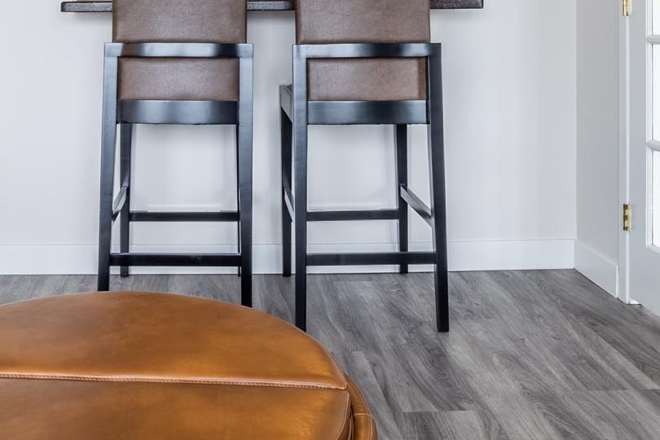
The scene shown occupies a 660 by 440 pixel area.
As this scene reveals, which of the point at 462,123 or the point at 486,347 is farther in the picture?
the point at 462,123

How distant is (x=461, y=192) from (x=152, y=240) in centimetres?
122

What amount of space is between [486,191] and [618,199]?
0.54m

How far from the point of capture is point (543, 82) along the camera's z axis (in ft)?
11.4

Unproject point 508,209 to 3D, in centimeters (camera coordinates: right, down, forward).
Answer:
(70, -5, 356)

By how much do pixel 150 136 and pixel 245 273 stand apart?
2.77 ft

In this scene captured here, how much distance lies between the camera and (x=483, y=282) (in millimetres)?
3404

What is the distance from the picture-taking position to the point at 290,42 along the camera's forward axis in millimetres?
3381

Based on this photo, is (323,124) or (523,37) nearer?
(323,124)

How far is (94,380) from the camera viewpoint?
1.21 m

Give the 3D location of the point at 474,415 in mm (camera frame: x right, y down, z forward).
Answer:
(339, 456, 2211)

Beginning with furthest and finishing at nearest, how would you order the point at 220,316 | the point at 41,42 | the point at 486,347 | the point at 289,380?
the point at 41,42 > the point at 486,347 > the point at 220,316 > the point at 289,380

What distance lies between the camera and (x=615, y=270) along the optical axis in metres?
3.21

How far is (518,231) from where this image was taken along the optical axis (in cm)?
358

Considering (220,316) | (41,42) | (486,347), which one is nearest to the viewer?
(220,316)

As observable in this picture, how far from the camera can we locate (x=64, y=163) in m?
3.37

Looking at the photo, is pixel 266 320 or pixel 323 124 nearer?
pixel 266 320

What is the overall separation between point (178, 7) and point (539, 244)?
1.74m

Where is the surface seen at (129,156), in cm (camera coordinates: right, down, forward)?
(-73, -23, 318)

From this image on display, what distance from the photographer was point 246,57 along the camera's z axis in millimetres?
2754

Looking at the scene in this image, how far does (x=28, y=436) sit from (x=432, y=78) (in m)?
1.94

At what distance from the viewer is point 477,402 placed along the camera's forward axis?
2295 millimetres

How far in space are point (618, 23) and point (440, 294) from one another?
1.14 m
